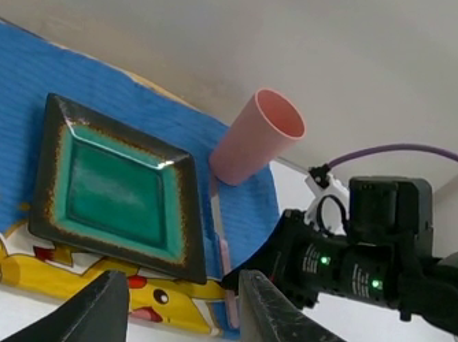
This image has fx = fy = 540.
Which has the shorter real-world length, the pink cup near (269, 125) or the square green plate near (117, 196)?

pink cup

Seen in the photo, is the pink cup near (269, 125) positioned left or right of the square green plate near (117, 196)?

right

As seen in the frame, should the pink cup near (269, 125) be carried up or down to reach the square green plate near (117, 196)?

down

